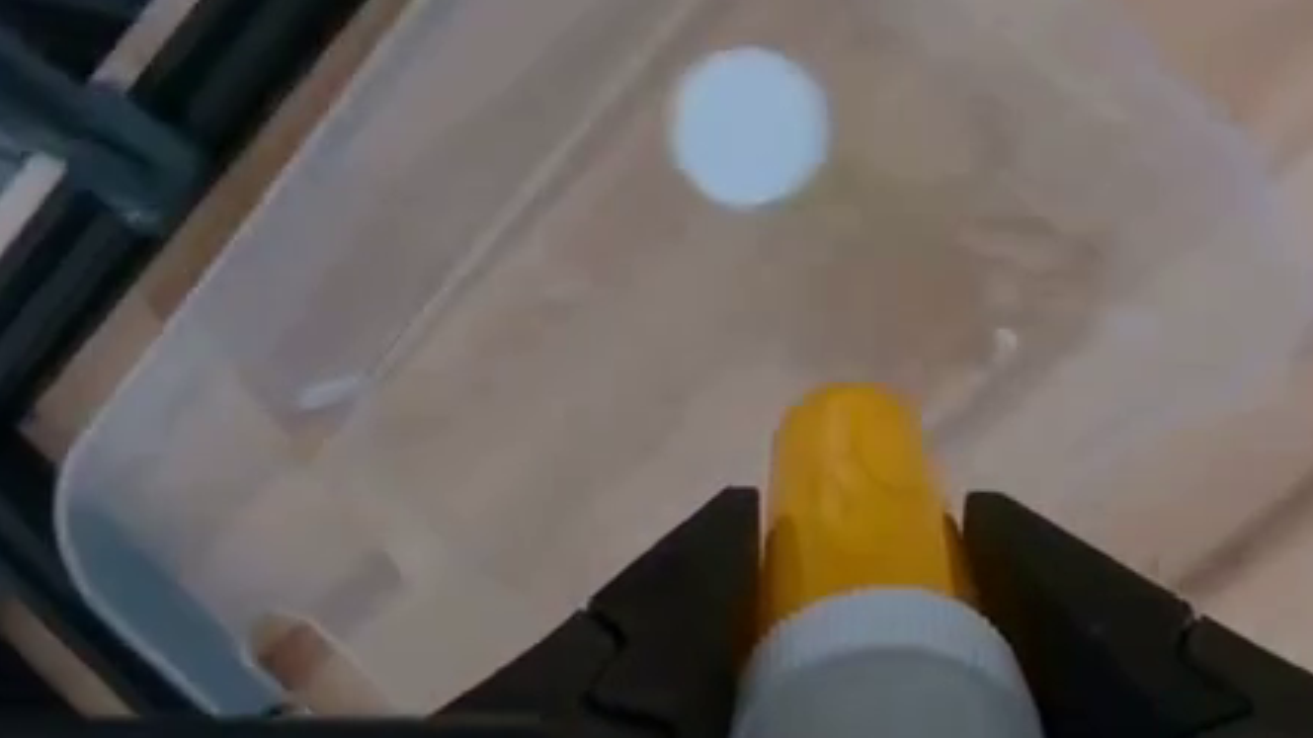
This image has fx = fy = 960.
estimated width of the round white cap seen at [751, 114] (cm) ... 3
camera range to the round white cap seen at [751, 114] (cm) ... 16
